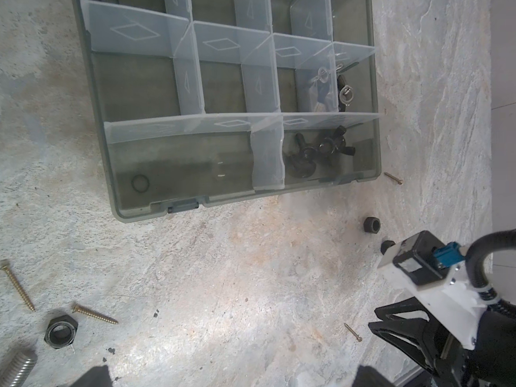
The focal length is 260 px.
Q: If I slice the image with a vertical cut through the gripper, which piece, right or left, would not contain the brass screw near column 5, row 264?
A: right
Q: Which half, top or bottom, does the brass screw near column 5, row 264 occupy after the frame is given a three-quarter turn anticlockwise?
A: top
